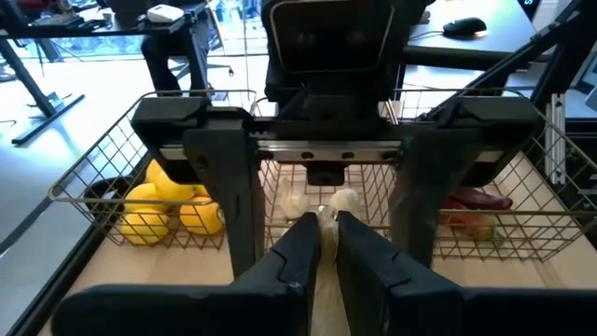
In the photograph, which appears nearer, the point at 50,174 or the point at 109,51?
the point at 50,174

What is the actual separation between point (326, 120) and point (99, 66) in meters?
4.17

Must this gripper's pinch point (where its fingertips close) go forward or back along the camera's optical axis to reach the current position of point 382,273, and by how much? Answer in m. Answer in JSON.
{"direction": "back", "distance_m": 0.046}

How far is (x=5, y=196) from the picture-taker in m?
1.85

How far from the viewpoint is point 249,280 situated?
0.06 m

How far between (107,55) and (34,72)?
27.28 inches

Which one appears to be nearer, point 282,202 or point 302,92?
point 302,92

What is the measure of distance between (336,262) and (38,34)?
7.773 ft

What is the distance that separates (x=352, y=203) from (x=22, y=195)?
7.463 ft

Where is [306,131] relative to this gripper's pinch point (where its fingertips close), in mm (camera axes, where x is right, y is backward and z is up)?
(-8, -35, 38)

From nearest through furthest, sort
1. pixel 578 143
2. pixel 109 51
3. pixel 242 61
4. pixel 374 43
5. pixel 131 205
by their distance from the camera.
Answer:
pixel 374 43 < pixel 131 205 < pixel 578 143 < pixel 242 61 < pixel 109 51

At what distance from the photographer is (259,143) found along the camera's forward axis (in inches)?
5.77

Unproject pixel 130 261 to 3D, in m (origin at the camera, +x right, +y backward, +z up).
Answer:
(-0.242, -0.425, -0.129)

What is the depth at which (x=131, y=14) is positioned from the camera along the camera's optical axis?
1864 mm

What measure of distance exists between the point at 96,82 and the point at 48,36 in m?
1.53

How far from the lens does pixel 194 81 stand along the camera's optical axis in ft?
7.08

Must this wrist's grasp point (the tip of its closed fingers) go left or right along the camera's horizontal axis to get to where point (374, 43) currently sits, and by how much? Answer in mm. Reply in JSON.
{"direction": "right", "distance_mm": 21}

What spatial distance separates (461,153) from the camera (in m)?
0.12

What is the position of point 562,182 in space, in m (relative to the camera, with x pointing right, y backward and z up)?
(0.427, -0.487, -0.019)

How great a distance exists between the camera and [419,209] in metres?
0.13

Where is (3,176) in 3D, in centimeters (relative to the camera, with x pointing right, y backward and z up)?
(-198.8, -199.9, -4.1)

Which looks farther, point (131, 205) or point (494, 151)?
point (131, 205)

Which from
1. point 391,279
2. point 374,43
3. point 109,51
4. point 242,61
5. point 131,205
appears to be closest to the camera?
point 391,279

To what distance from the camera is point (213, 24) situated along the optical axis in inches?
92.01

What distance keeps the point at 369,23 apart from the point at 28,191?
2471mm

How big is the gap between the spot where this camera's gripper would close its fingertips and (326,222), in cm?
0.3

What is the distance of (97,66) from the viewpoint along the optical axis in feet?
11.20
